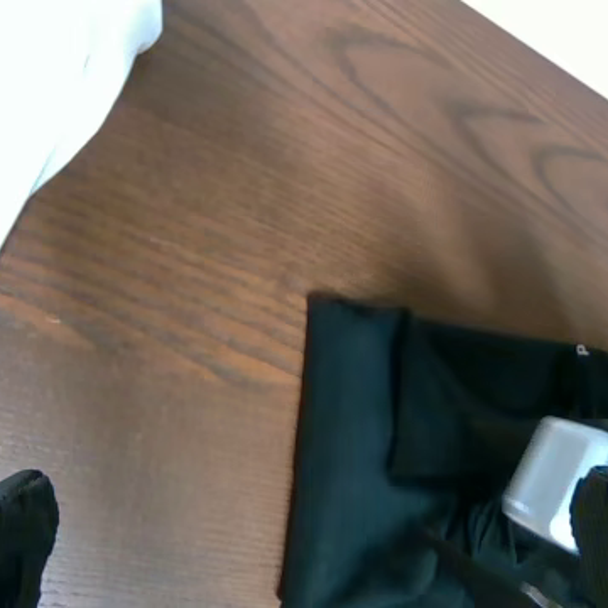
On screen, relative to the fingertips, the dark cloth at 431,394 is higher.
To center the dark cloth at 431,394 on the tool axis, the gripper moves 7 cm to the right and 13 cm down.
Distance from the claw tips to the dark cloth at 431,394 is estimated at 27 cm.
